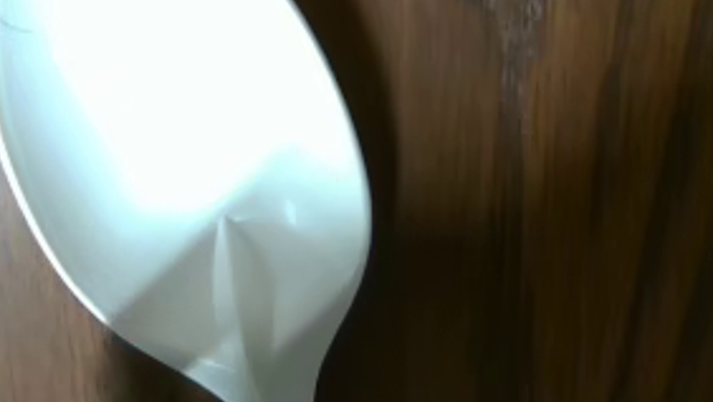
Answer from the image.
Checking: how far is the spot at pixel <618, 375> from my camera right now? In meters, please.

Estimated at 0.11 meters.

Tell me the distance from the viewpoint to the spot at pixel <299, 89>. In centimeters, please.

The camera is 9 centimeters from the spot at pixel <299, 89>.

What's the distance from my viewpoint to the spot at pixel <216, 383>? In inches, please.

Around 4 inches.

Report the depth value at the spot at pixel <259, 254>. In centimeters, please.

The spot at pixel <259, 254> sits about 10 centimeters away.

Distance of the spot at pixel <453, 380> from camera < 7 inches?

Yes

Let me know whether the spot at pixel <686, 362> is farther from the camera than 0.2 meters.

No

